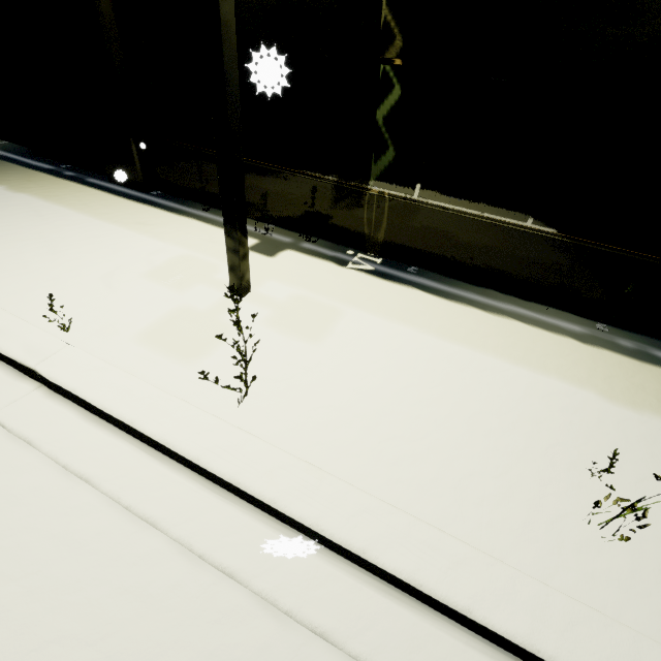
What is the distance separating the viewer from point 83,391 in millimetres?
2703

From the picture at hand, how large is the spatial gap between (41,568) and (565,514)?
3.45m

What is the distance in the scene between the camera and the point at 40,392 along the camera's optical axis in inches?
115

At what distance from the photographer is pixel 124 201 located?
5.91m

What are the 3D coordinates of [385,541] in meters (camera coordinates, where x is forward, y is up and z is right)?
(2.06, -1.32, 0.34)

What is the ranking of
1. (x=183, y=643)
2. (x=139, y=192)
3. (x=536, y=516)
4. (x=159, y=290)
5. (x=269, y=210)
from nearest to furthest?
(x=183, y=643) → (x=536, y=516) → (x=159, y=290) → (x=269, y=210) → (x=139, y=192)

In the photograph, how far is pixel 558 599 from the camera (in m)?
1.93

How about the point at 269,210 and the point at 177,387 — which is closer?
the point at 177,387

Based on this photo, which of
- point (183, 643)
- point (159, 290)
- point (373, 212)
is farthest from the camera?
point (373, 212)

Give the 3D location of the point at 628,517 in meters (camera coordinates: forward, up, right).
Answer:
(2.38, -1.35, 2.14)

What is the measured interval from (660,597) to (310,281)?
4.04 m

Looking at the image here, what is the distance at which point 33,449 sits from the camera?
258cm

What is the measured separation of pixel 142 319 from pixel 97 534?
2.01m

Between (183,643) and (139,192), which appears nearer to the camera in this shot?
(183,643)

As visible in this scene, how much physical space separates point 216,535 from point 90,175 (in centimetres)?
772

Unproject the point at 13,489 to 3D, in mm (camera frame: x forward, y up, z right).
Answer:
(2363, -1134, -2264)

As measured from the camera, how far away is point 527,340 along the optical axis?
391 centimetres

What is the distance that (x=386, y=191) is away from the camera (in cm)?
474

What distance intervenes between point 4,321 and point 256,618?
11.5ft

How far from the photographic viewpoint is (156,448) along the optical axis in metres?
2.61

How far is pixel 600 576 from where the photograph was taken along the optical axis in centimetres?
207

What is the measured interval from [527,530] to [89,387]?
3474 mm

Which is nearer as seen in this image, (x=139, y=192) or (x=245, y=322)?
(x=245, y=322)
